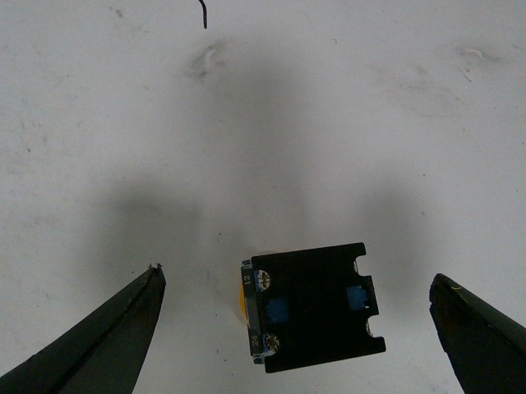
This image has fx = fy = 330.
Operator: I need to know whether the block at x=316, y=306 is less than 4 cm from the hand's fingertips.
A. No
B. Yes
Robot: B
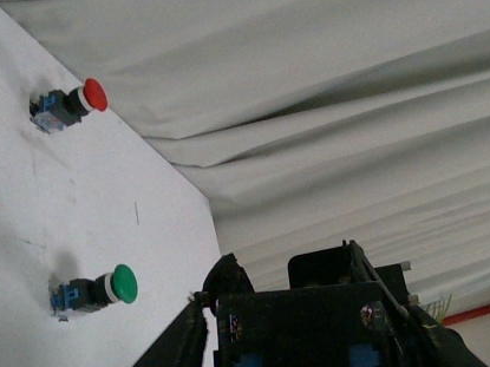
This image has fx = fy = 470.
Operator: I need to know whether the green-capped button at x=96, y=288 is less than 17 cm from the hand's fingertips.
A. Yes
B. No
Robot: B
